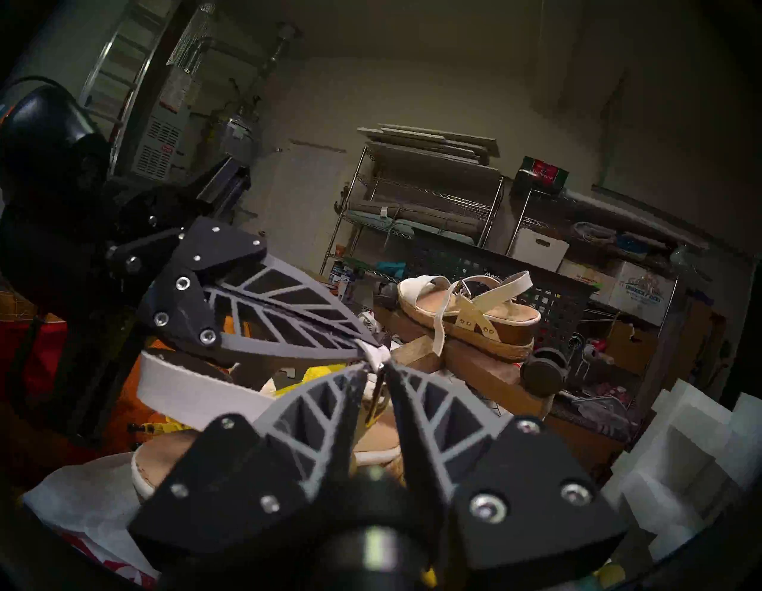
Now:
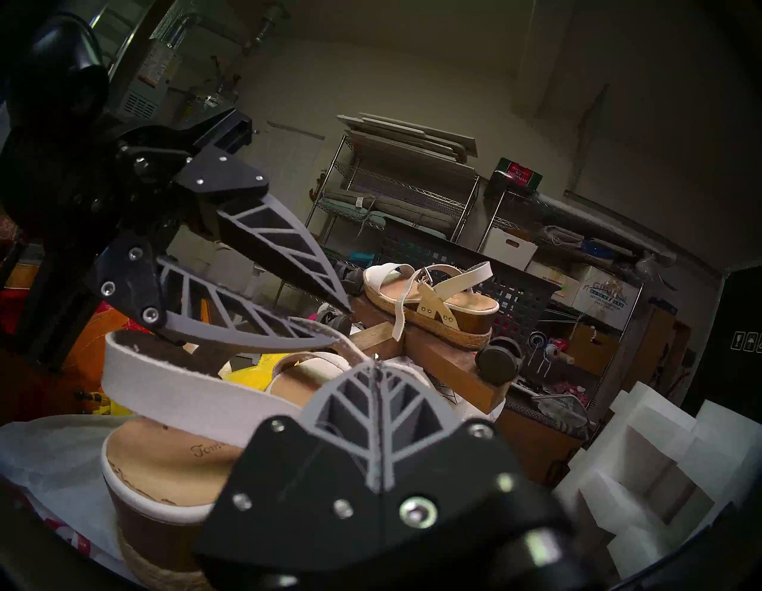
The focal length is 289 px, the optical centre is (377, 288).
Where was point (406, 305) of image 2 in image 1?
[445, 319]
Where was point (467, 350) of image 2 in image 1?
[510, 362]
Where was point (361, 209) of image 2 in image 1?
[386, 218]
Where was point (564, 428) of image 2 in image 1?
[606, 430]
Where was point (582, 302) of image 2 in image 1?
[619, 299]
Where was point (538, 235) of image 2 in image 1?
[568, 232]
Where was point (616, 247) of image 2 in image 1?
[649, 240]
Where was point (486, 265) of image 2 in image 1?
[525, 275]
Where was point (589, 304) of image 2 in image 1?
[626, 301]
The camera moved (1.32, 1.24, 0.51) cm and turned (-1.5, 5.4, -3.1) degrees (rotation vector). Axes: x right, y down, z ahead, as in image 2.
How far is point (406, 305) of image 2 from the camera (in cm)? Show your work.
In image 1: (445, 319)
Lens distortion: small
Without the rotation = (445, 319) rotated by (1.5, -5.4, 3.1) degrees = (415, 314)
Parallax in x = 415 - 406 = 9 px, too small to triangulate
Depth: about 42.4 cm
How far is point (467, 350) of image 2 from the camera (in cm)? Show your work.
In image 1: (510, 362)
Lens distortion: small
Without the rotation = (510, 362) rotated by (1.5, -5.4, 3.1) degrees = (474, 357)
Parallax in x = 474 - 467 = 7 px, too small to triangulate
Depth: about 37.0 cm
